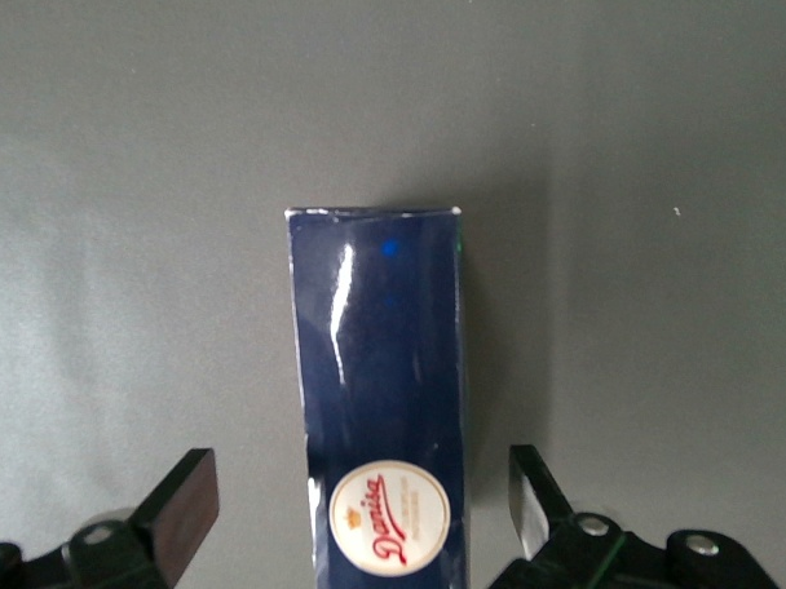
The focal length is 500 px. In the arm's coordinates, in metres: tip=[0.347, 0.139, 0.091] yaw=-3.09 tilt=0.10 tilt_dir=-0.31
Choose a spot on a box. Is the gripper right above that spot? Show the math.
Box: at (379, 382)
Going straight down, the gripper lands at: (358, 446)
Offset right in the picture ≈ 0.012 m
Offset up in the picture ≈ 0.033 m
Picture right, in the arm's axes = (cos(yaw), sin(yaw)) = (cos(-3.09), sin(-3.09)) = (-0.999, -0.052)
Picture up, in the arm's axes = (-sin(yaw), cos(yaw)) = (0.052, -0.999)
Move = offset right × picture right + offset up × picture up = 0.012 × (-0.999, -0.052) + 0.033 × (0.052, -0.999) = (-0.010, -0.034) m
Goal = tip + move = (0.347, 0.139) + (-0.010, -0.034) = (0.337, 0.105) m
Distance to move = √((-0.010)² + (-0.034)²) = 0.035 m
Lined up (within 0.02 m)? 0.035 ≥ 0.02, so no
